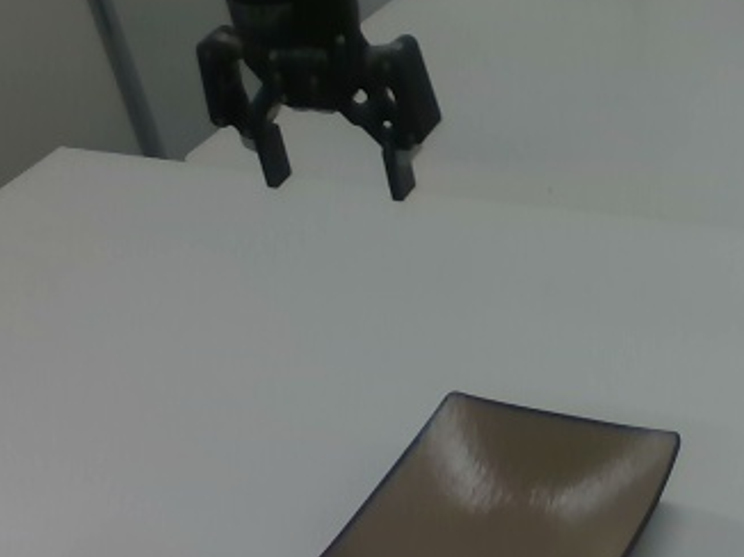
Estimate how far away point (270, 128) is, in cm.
88.4
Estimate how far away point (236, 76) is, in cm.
87.0
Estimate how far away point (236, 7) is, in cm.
78.9
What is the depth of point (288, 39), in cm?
78.7
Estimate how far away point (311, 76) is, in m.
0.81
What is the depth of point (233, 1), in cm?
78.7
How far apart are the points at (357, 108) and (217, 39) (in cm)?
10.4
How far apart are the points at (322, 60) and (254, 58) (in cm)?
4.8
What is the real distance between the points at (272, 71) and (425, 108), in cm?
9.3
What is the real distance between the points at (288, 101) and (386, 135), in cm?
6.7
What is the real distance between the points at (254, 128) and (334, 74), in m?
0.08
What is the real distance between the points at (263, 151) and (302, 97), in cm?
5.9
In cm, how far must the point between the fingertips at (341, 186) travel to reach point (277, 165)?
4.5
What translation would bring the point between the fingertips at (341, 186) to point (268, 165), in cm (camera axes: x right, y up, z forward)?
-4.7, 1.3, -0.1
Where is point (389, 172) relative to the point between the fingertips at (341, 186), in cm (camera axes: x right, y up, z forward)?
3.4, 0.6, -3.8
